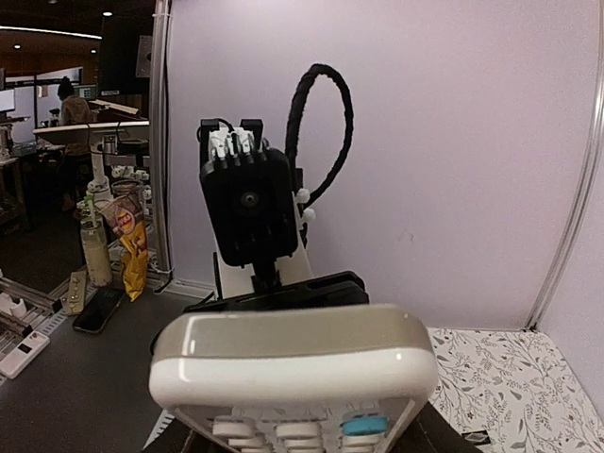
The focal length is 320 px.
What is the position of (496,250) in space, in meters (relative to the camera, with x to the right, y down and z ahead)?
(0.470, 0.064, 0.685)

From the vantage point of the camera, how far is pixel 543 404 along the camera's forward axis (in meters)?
0.46

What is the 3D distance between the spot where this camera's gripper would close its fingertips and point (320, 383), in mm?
61

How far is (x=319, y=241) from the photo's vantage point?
0.72 m

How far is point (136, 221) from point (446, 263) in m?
0.76

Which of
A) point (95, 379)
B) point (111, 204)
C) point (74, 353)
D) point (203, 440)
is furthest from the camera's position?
point (111, 204)

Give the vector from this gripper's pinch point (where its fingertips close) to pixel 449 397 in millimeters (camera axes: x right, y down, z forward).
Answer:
(276, 276, 413)

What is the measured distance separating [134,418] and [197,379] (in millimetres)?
534

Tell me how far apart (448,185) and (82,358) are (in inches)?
33.07

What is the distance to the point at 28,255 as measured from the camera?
2034 millimetres

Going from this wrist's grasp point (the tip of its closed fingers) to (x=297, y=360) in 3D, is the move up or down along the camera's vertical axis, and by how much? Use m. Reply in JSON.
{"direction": "up", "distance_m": 0.033}

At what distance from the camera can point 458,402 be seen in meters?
0.49

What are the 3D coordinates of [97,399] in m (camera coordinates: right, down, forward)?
(-0.353, 0.301, 0.418)

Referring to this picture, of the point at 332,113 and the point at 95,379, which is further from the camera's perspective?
the point at 332,113

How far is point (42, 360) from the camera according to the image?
455 mm

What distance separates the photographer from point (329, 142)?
0.64 m

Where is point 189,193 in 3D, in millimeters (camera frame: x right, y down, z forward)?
(-263, -70, 708)

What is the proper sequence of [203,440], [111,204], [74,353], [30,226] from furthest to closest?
1. [30,226]
2. [111,204]
3. [74,353]
4. [203,440]

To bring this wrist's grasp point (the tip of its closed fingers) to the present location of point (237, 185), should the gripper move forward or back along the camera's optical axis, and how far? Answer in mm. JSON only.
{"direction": "forward", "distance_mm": 34}

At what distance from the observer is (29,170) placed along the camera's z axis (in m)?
2.61

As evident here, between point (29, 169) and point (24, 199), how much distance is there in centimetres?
40.4

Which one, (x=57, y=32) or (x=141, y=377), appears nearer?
(x=141, y=377)

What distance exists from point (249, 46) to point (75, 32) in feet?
15.26

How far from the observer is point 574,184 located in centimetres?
60.1

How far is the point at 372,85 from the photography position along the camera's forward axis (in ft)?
1.94

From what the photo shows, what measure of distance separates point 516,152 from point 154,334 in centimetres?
88.1
